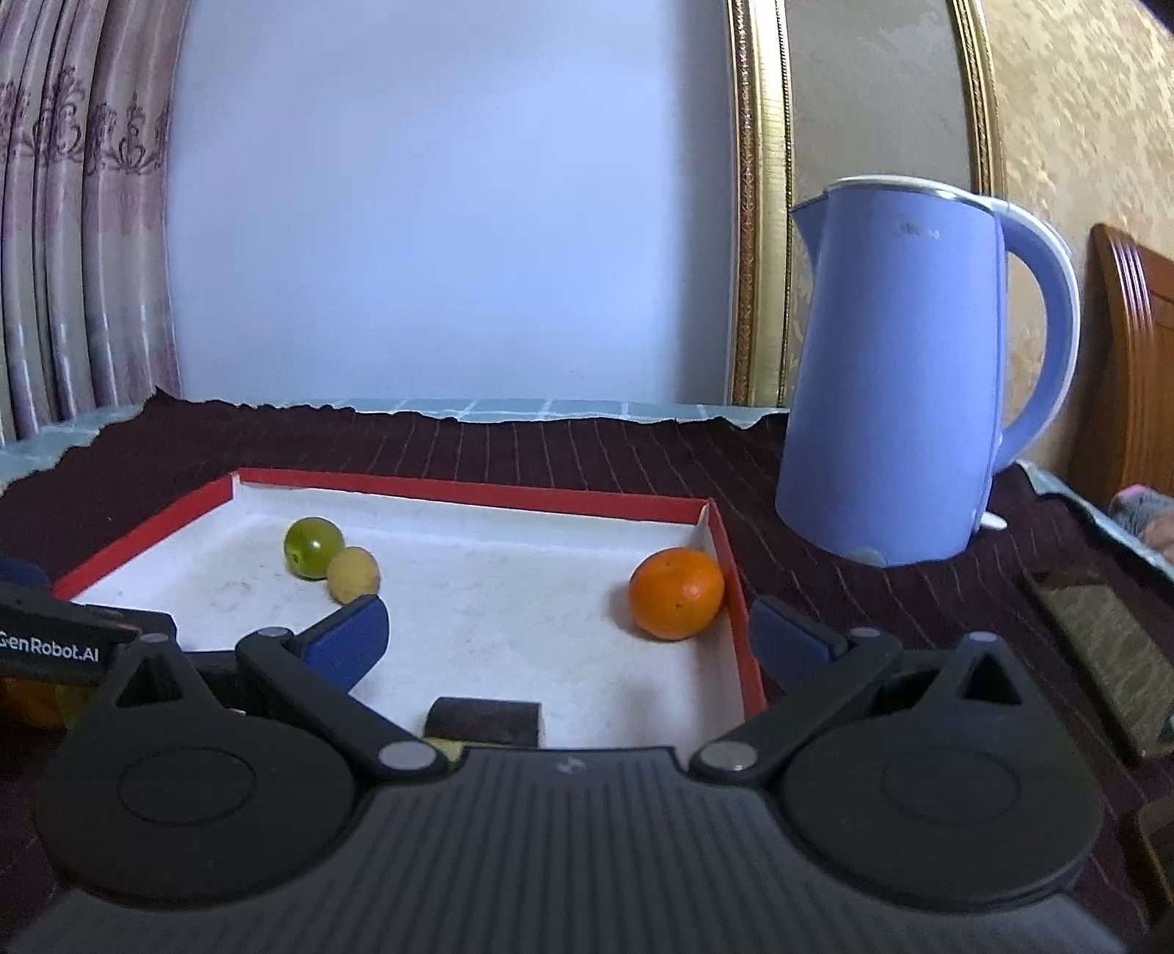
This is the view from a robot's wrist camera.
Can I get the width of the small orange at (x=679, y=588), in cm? 4.1 cm wide.
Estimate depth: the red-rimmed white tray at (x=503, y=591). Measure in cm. 26.6 cm, roughly.
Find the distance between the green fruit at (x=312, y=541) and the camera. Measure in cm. The depth is 26.2 cm.
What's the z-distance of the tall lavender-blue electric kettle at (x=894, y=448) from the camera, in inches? Depth: 10.7 in.
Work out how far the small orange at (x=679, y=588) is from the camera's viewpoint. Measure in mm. Around 219 mm.
